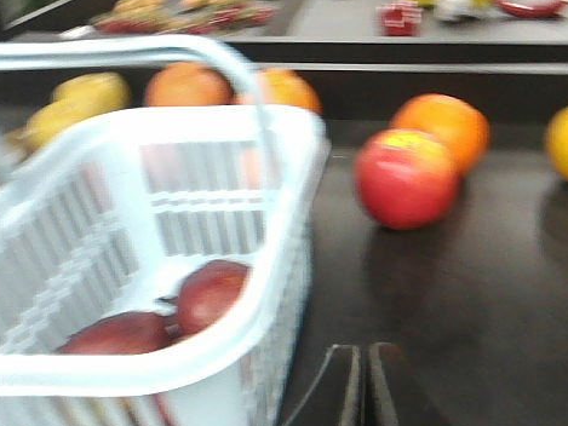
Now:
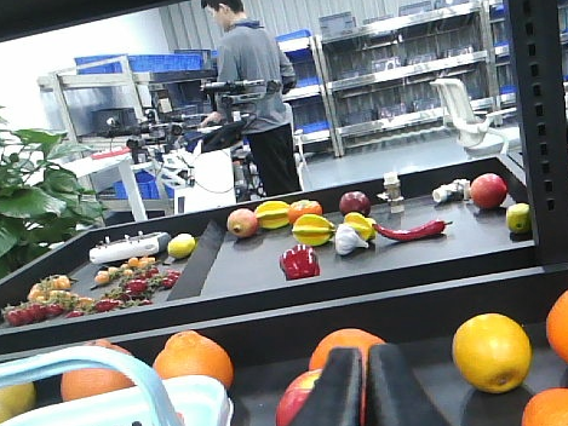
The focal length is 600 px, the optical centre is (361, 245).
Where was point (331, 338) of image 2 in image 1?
[424, 102]
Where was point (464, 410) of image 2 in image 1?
[545, 200]
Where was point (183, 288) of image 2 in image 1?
[274, 26]
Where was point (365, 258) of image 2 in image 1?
[472, 27]
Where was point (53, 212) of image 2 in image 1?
out of view
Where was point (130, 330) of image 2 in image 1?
hidden
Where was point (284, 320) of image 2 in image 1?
[374, 75]
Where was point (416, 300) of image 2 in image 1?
[520, 78]
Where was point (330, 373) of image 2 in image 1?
on the gripper
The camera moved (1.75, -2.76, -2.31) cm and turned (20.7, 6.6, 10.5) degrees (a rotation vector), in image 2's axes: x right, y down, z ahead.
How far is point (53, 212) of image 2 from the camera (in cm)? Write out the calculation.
Same point in image 1: out of view, so can't triangulate
Depth ≈ 236.3 cm
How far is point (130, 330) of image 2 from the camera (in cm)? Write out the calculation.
Same point in image 1: hidden, so can't triangulate
Depth ≈ 97.2 cm
